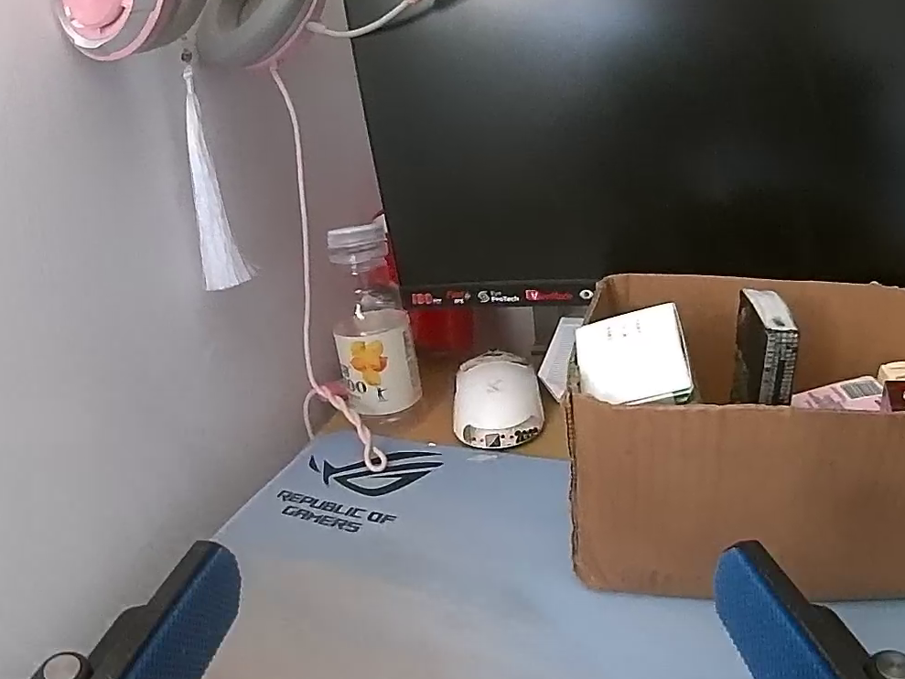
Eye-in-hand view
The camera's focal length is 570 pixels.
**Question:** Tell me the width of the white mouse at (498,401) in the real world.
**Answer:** 6.0cm

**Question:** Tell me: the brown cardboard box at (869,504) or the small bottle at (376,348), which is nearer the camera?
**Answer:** The brown cardboard box

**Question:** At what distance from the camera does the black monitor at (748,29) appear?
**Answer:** 23.2cm

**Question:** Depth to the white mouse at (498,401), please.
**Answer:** 37.7cm

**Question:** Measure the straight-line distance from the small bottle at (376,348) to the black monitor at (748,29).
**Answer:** 30.6cm

